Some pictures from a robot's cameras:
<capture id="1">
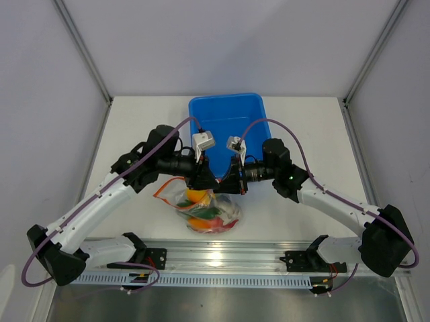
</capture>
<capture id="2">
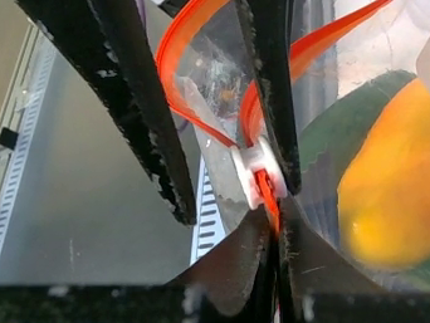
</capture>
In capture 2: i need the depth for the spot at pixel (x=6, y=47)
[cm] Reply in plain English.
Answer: Its depth is about 157.0 cm.
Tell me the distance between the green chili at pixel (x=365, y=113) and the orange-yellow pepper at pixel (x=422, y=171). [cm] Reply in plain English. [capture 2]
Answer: Close to 3.4 cm.
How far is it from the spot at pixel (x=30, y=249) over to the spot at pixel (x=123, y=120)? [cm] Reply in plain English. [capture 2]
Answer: I'd say 57.9 cm.
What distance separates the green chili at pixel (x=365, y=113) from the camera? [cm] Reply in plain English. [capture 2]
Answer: Estimated at 20.2 cm.
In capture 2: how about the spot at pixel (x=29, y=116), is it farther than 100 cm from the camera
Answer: No.
